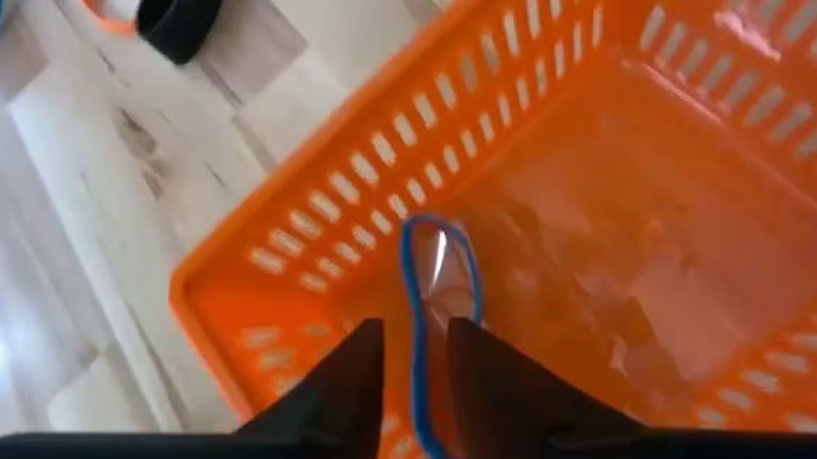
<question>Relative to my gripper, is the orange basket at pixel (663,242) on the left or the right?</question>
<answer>Right.</answer>
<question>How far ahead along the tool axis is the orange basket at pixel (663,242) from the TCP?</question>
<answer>25 millimeters.</answer>
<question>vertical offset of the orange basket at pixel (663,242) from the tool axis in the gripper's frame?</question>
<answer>Up by 16 millimeters.</answer>
